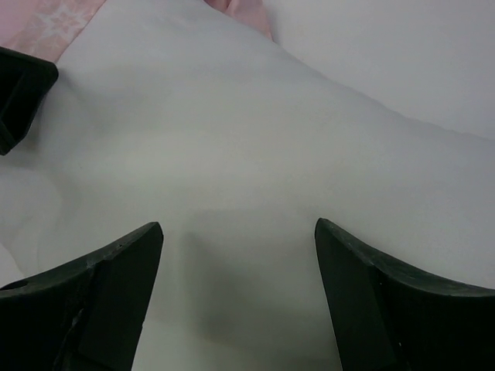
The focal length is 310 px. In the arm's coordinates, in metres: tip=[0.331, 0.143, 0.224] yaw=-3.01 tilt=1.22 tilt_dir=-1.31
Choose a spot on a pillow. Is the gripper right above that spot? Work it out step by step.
Pillow: pixel (179, 120)
Where the gripper would land: (253, 234)
Offset right in the image ≈ -0.048 m
Offset up in the image ≈ 0.078 m
Image right, in the arm's axes = (cos(yaw), sin(yaw)) = (cos(-3.01), sin(-3.01)) = (-0.991, -0.131)
Image up, in the arm's axes = (-sin(yaw), cos(yaw)) = (0.131, -0.991)
Move = offset right * image right + offset up * image up = -0.048 * (-0.991, -0.131) + 0.078 * (0.131, -0.991) = (0.058, -0.071) m
Target = tip + move = (0.331, 0.143) + (0.058, -0.071) = (0.389, 0.072) m
Length of the move = sqrt(0.058^2 + (-0.071)^2) = 0.092 m
Lined up (within 0.02 m)? 0.092 >= 0.02, so no
